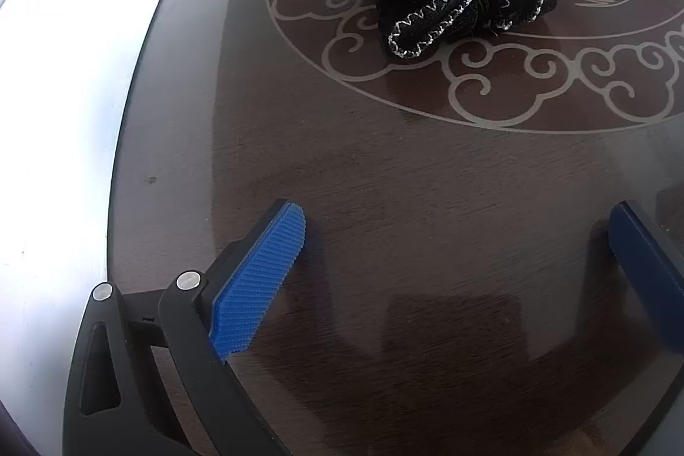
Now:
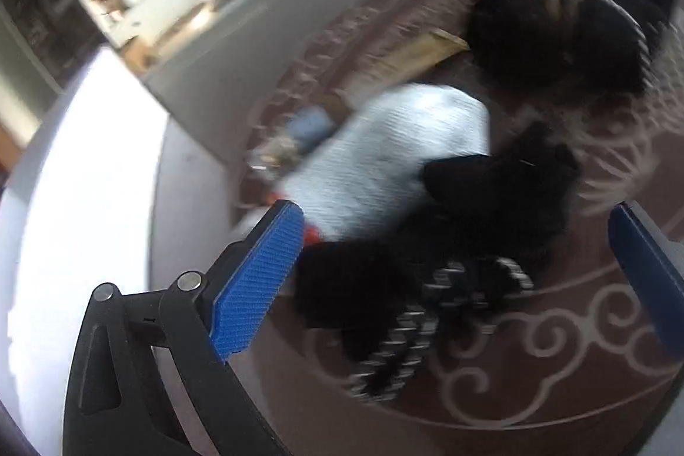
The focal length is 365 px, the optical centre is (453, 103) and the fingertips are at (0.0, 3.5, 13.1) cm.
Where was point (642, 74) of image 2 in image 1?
out of view
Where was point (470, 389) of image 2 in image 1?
[476, 91]
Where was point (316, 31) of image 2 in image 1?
out of view
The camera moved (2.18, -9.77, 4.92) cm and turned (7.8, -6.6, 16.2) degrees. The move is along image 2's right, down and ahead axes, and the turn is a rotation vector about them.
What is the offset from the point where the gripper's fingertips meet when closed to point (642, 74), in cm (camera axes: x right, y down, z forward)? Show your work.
In image 1: out of view, so can't triangulate
Estimated depth ~ 15.3 cm
Right of the camera ~ 8.8 cm
Down from the camera ~ -1.3 cm
Offset = (right, down, depth) - fingertips = (8.8, -1.3, 15.3) - (0.0, 3.5, 13.1) = (8.8, -4.8, 2.2) cm
If I closed now, would that point be between the fingertips? no
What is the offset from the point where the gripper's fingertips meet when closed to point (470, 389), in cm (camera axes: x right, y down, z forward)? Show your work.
In image 1: (476, 91)
Lens distortion: too large to triangulate
Estimated depth ~ 10.7 cm
Right of the camera ~ 0.6 cm
Down from the camera ~ 10.9 cm
Offset = (right, down, depth) - fingertips = (0.6, 10.9, 10.7) - (0.0, 3.5, 13.1) = (0.6, 7.4, -2.4) cm
If I closed now, would that point be between the fingertips? no
